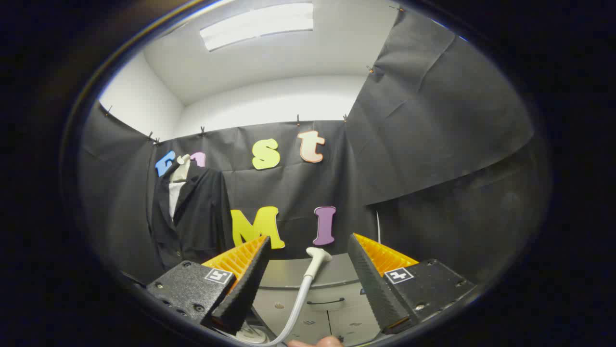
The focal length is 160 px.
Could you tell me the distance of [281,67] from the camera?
5.327 feet

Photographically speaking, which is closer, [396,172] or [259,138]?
[396,172]

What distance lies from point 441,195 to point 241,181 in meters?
1.07

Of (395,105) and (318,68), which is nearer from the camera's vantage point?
(395,105)

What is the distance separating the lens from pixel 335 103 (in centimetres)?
169.6

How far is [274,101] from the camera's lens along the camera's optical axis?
1664 mm

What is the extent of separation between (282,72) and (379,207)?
7.488 feet

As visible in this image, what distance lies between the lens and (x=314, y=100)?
1698mm

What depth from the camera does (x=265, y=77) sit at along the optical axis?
175.0 centimetres

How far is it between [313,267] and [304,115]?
122.9 centimetres

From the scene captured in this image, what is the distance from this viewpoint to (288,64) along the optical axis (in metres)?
1.60

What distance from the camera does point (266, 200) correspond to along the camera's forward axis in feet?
3.10

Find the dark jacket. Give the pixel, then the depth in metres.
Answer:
(192, 217), 0.441 metres

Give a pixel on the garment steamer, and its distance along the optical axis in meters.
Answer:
[314, 262], 0.443 meters

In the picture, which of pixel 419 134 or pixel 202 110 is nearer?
pixel 419 134

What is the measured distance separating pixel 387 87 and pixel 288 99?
1.44 m

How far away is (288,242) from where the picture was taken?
882mm

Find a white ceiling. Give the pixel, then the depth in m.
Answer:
(288, 62), 1.554 m

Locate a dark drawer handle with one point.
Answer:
[325,302]

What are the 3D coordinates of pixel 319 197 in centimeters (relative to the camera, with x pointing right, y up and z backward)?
(4.5, -16.4, -99.9)

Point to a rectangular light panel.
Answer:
(257, 24)

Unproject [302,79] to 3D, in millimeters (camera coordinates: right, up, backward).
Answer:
(-147, 1628, -1855)
